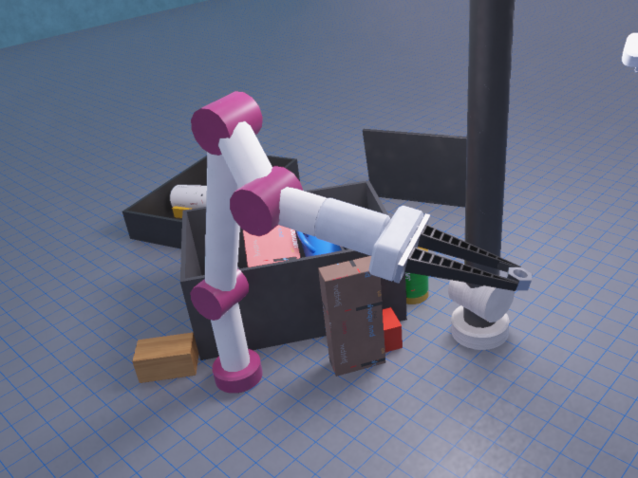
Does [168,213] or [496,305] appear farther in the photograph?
[168,213]

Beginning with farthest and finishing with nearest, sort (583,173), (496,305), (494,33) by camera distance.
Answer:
(583,173), (496,305), (494,33)

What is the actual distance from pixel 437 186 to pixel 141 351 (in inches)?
30.84

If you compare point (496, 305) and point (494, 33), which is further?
point (496, 305)

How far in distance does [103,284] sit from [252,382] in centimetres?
50.6

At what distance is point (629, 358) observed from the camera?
1.020 meters

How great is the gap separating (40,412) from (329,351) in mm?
485

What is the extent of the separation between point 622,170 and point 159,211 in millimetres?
1191

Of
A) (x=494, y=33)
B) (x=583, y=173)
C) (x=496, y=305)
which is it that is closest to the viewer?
(x=494, y=33)

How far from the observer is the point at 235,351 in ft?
3.370

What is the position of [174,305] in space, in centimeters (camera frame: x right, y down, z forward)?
(-29.0, 13.4, 128.8)

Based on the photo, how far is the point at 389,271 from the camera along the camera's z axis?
673mm

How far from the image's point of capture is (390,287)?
1.126 m

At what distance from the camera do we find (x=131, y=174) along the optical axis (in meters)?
1.881

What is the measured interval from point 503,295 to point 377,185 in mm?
610

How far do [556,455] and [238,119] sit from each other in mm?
632

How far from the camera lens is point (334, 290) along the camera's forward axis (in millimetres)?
974

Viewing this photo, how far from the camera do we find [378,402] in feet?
3.278

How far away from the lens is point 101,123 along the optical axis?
230.7cm

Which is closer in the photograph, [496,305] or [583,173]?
[496,305]

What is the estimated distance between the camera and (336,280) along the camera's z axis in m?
0.966

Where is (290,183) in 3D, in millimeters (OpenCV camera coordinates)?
(-33, -66, 753)

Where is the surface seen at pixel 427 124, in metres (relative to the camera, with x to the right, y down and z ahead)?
(0.347, -0.365, 2.004)
